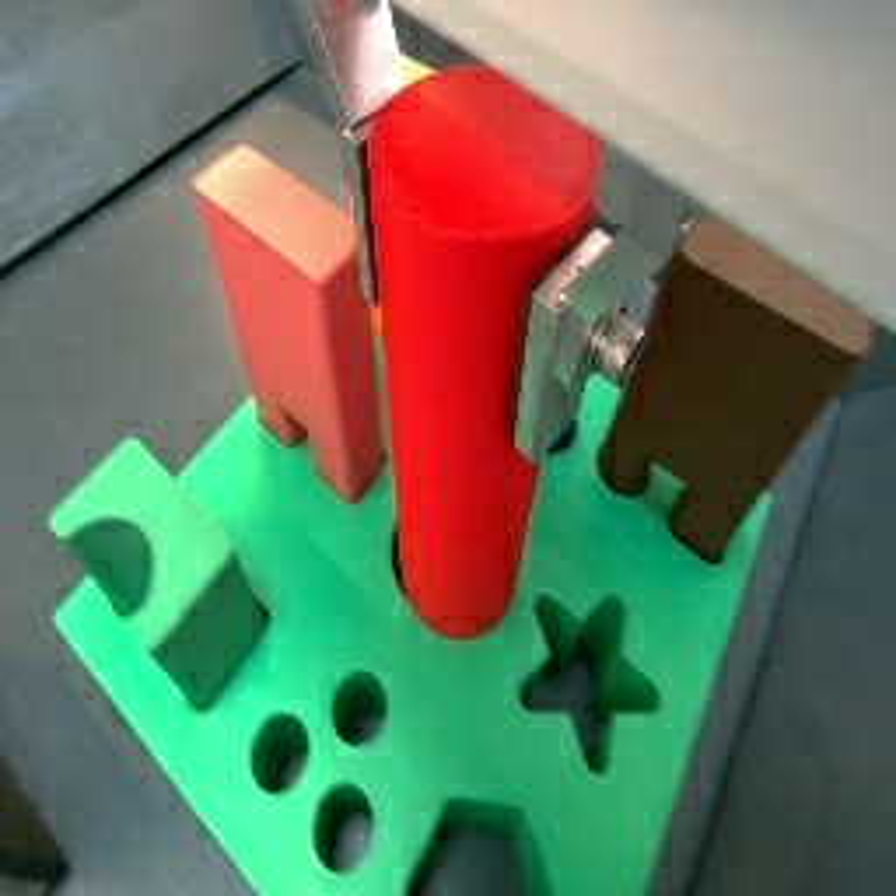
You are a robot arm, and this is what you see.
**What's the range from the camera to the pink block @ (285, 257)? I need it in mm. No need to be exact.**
Roughly 175mm

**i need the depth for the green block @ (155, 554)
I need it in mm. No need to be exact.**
Roughly 183mm

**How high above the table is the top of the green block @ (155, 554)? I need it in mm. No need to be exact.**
Roughly 100mm

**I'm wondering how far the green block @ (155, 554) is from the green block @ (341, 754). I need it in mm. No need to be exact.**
Roughly 86mm

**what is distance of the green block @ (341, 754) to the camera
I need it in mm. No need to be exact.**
Roughly 204mm

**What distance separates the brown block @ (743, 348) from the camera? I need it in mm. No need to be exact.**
Roughly 181mm

